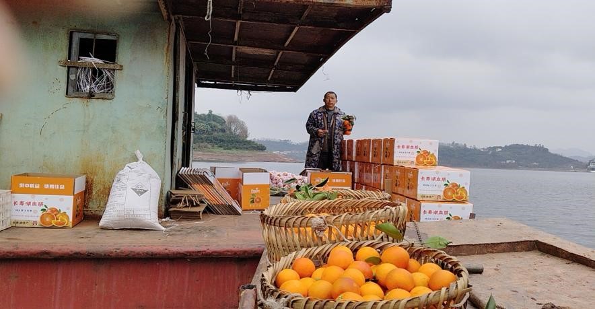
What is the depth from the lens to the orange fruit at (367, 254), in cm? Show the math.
Opposite edges: (355, 259), (378, 252)
Real span across the line of sight ≈ 10.0 cm
Span in pixels = √((378 − 355)² + (259 − 252)²) = 24 px
Focal length ≈ 390 px
Distance from the camera = focal length × real span ÷ span in pixels = 390 × 10.0 ÷ 24 = 162.5 cm
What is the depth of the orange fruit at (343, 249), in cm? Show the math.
Opposite edges: (330, 250), (352, 252)
Real span across the line of sight ≈ 9.1 cm
Span in pixels = √((352 − 330)² + (252 − 250)²) = 22 px
Distance from the camera = focal length × real span ÷ span in pixels = 390 × 9.1 ÷ 22 = 161.3 cm
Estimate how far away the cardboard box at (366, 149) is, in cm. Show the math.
Opposite edges: (367, 138), (366, 162)
Real span across the line of sight ≈ 37.1 cm
Span in pixels = √((367 − 366)² + (162 − 138)²) = 24 px
Distance from the camera = focal length × real span ÷ span in pixels = 390 × 37.1 ÷ 24 = 602.9 cm
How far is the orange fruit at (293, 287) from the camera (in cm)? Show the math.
Opposite edges: (279, 287), (307, 293)
Real span across the line of sight ≈ 9.8 cm
Span in pixels = √((307 − 279)² + (293 − 287)²) = 29 px
Distance from the camera = focal length × real span ÷ span in pixels = 390 × 9.8 ÷ 29 = 131.8 cm
